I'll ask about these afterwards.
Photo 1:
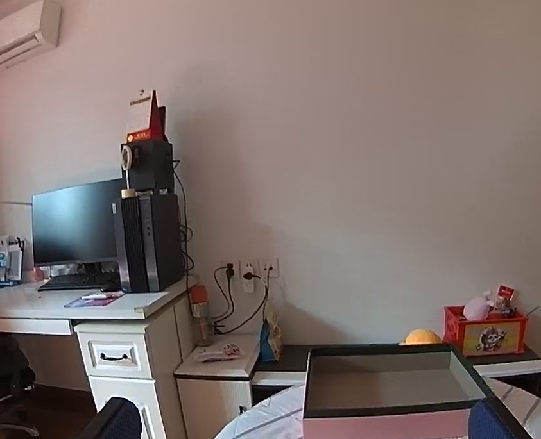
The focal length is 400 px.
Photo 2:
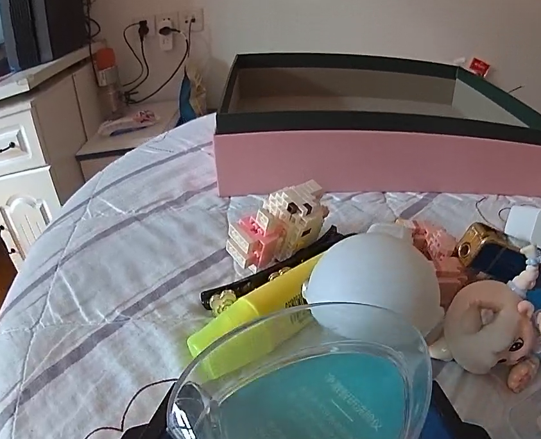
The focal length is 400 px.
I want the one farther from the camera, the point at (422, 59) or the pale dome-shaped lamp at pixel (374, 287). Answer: Of the pair the point at (422, 59) and the pale dome-shaped lamp at pixel (374, 287), the one farther out is the point at (422, 59).
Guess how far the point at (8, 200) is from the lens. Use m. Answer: Measured from the camera, the point at (8, 200) is 1.007 m away.
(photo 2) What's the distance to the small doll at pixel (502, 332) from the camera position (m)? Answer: In camera coordinates, the small doll at pixel (502, 332) has a depth of 0.131 m.
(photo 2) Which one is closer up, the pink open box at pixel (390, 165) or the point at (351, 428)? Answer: Of the pink open box at pixel (390, 165) and the point at (351, 428), the lower depth value goes to the point at (351, 428).
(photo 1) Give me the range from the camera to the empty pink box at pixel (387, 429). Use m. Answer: Relative to the camera, the empty pink box at pixel (387, 429) sits at a depth of 0.462 m.
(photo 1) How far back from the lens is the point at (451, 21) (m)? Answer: Looking through the camera, the point at (451, 21) is about 1.561 m away.
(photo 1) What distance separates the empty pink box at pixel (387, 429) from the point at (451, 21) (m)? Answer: Measured in 3D, the distance from the empty pink box at pixel (387, 429) to the point at (451, 21) is 1.793 m.
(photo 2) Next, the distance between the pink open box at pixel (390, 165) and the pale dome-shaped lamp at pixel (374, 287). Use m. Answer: The segment joining the pink open box at pixel (390, 165) and the pale dome-shaped lamp at pixel (374, 287) has a length of 0.161 m.
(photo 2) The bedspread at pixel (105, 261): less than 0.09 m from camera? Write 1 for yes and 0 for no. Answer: 0
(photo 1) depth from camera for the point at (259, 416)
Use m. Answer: Measured from the camera, the point at (259, 416) is 0.563 m away.
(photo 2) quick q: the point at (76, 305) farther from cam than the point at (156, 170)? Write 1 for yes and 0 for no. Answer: 0
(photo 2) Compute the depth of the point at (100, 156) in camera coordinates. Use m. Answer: The point at (100, 156) sits 1.115 m from the camera.
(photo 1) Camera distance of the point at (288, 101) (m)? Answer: From where the picture was taken, the point at (288, 101) is about 1.679 m away.
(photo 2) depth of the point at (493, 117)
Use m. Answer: The distance from the camera to the point at (493, 117) is 0.372 m.
